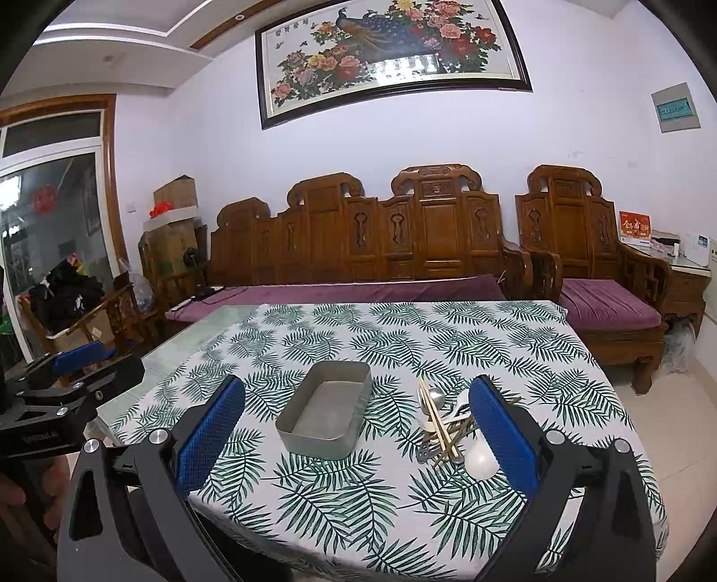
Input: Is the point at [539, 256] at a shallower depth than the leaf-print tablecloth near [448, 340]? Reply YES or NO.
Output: NO
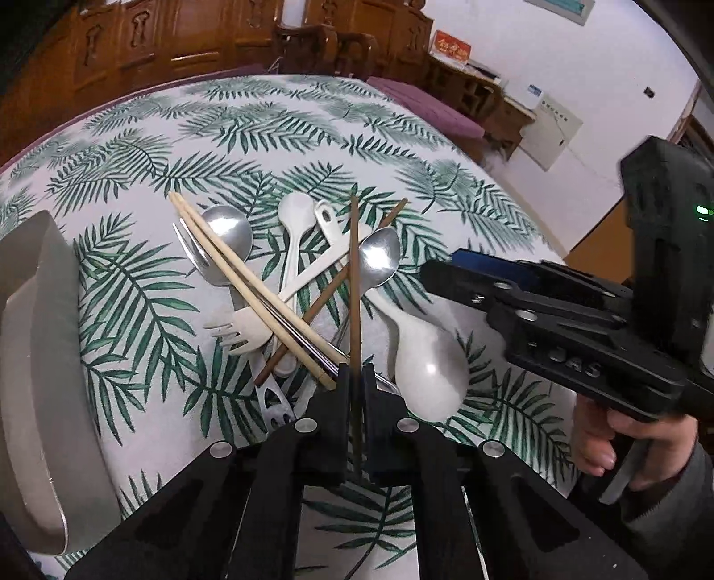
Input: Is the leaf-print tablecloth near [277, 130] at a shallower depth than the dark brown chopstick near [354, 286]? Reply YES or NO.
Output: NO
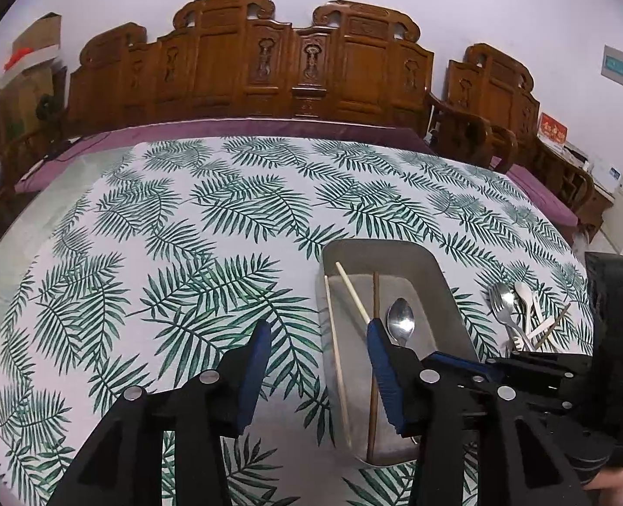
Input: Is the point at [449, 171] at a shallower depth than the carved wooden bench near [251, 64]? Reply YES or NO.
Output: YES
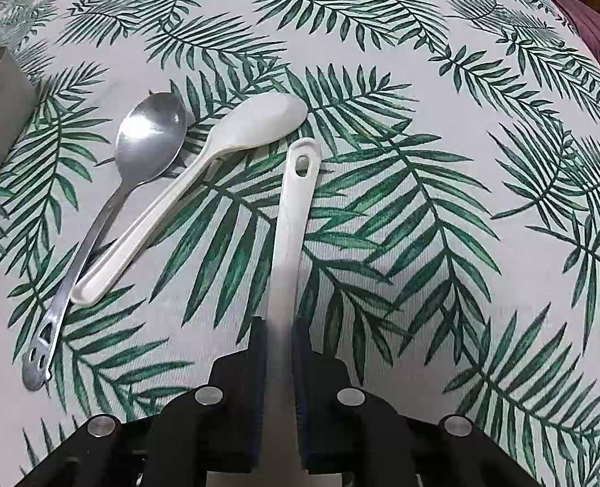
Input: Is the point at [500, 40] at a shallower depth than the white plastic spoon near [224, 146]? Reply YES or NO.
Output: NO
